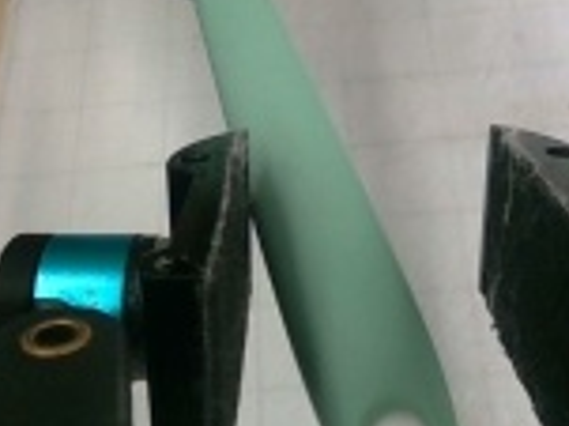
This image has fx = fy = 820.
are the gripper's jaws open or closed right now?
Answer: they're open
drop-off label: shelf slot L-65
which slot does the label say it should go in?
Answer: slot L-65
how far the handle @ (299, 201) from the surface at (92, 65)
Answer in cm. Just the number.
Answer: 14.8
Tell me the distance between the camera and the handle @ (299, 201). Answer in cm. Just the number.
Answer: 9.6
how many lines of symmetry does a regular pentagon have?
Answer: a regular pentagon has five lines of symmetry.
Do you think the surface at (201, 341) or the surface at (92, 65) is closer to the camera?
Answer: surface at (201, 341)
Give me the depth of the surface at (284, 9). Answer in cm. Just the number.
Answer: 22.8
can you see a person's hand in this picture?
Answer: no, there's no hand
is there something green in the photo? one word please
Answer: yes
